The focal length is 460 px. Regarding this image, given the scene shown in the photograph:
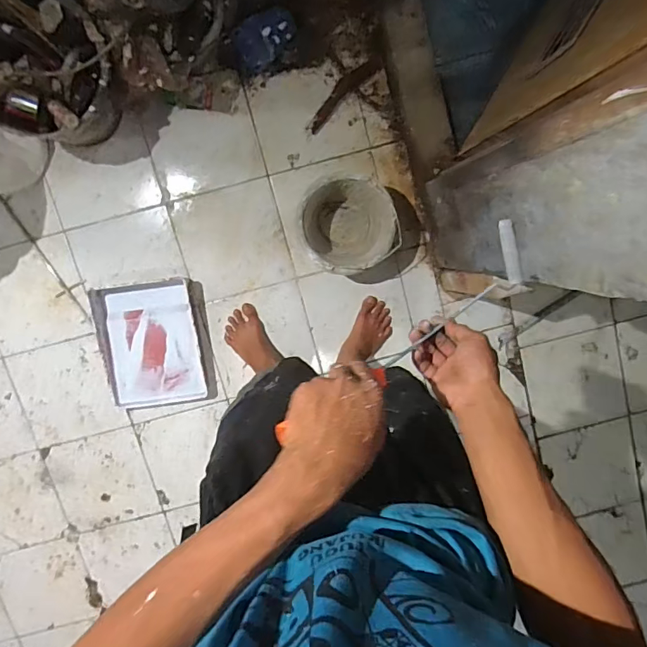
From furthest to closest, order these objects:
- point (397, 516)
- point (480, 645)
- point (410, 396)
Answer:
point (410, 396) → point (397, 516) → point (480, 645)

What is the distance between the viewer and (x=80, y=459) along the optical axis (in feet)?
4.711

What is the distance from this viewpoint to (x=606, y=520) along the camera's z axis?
1.533 meters

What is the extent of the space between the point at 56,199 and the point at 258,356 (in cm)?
72.0

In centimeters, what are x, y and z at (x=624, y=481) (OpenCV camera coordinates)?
(99.5, 52.2, 152.4)

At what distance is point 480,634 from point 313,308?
1127mm

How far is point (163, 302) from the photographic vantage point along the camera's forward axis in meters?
1.328

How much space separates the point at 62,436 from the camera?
55.44 inches

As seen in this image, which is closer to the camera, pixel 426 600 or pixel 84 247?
pixel 426 600

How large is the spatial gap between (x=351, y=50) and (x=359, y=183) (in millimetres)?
420

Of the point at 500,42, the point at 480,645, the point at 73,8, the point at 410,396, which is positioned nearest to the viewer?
the point at 480,645

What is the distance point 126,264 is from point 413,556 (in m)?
1.207

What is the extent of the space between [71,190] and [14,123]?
248 millimetres

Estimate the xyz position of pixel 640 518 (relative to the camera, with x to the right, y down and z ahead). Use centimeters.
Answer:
(106.8, 65.5, 155.0)

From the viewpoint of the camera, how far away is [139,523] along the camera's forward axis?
147.3cm

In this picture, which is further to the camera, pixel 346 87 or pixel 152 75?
pixel 346 87

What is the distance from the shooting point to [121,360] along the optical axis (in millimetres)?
1340

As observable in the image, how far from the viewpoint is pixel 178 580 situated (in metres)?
0.339

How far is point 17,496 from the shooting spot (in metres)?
1.462

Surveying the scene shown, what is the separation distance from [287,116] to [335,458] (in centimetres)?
113.0

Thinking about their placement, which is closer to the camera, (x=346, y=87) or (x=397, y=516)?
(x=397, y=516)

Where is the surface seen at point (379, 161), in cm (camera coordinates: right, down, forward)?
(16.0, -46.3, 131.8)

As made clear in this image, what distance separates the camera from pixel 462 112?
1.260 metres
